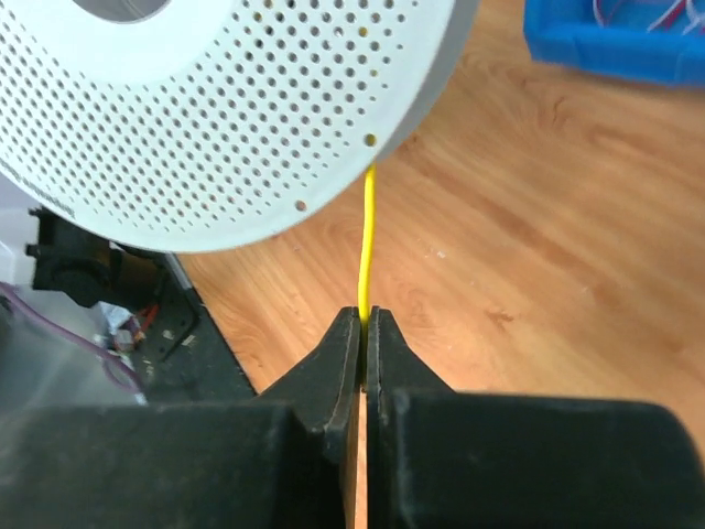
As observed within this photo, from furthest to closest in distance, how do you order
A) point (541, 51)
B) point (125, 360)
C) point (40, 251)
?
point (125, 360), point (40, 251), point (541, 51)

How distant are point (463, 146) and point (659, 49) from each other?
0.532 ft

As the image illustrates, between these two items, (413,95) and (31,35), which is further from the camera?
(31,35)

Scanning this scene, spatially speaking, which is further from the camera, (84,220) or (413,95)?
(84,220)

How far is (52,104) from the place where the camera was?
6.07 inches

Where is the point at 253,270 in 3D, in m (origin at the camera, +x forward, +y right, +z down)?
(0.513, -0.106, 0.007)

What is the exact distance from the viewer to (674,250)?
0.305 meters

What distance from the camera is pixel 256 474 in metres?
0.031

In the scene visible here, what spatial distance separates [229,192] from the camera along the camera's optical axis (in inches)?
5.76

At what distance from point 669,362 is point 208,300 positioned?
437 mm

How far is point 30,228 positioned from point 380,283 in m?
0.342

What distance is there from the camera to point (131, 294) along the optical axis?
539mm

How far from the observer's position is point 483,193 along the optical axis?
39.5 centimetres

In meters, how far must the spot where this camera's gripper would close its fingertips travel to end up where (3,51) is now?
0.138

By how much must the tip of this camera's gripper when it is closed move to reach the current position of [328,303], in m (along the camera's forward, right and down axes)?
(0.295, -0.019, 0.019)

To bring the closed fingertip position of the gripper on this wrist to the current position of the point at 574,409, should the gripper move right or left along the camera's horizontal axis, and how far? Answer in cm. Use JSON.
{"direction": "right", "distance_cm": 1.8}

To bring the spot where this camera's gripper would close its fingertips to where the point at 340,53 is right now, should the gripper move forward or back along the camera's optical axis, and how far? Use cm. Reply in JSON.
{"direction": "back", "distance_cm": 2.9}

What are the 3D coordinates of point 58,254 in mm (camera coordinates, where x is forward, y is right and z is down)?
(456, -281, -10)

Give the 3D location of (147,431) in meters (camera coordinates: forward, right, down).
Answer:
(0.033, -0.014, 0.012)

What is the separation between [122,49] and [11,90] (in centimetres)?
4.9

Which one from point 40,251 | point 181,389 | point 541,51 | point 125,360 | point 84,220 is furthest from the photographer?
point 125,360

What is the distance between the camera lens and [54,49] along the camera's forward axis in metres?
0.147

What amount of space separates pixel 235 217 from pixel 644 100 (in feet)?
1.119

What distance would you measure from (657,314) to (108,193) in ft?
1.037

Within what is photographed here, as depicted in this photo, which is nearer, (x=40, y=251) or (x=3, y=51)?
(x=3, y=51)

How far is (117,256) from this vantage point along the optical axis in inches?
20.83

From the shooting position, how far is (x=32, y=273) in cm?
45.6
